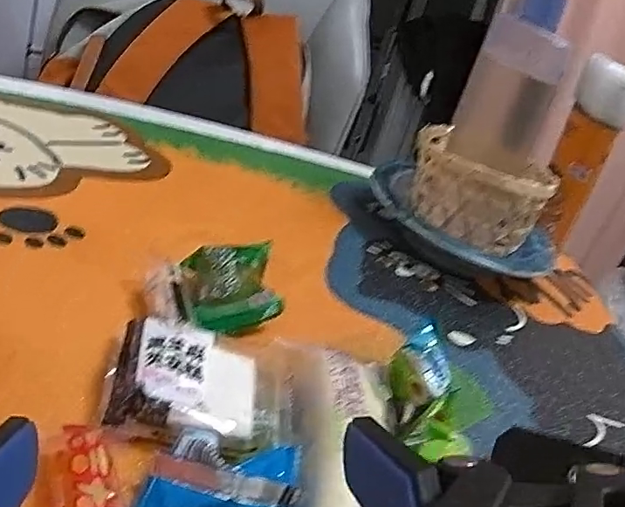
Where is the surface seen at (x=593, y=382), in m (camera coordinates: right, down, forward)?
(0.200, 0.087, 0.420)

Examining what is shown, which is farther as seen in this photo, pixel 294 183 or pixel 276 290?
pixel 294 183

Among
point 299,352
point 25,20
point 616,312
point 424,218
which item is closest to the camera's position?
point 299,352

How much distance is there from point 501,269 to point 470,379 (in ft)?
0.335

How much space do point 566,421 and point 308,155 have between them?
33.1 cm

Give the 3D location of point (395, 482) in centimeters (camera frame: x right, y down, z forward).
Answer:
(1.6, 4.2, 11.5)

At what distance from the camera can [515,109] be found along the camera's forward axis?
0.433 m

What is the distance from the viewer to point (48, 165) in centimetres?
42.2

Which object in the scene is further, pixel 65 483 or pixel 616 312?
pixel 616 312

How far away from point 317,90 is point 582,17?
1.099 meters

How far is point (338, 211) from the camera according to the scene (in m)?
0.508

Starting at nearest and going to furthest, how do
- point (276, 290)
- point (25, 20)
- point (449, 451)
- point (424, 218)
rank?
point (449, 451) < point (276, 290) < point (424, 218) < point (25, 20)

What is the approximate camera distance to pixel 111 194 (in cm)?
41.7

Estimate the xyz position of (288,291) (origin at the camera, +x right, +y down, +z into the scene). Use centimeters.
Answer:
(-1.4, 2.2, 38.6)

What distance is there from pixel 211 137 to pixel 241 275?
263 mm

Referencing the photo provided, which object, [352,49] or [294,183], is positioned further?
[352,49]

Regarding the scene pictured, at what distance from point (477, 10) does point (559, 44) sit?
2298 mm

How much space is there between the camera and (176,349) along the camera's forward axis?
0.862 feet

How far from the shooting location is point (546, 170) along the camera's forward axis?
493 mm

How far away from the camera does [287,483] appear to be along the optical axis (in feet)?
0.765

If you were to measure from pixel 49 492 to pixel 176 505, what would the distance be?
0.047 meters

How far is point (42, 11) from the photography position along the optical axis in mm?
1038

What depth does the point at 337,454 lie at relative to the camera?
9.65 inches
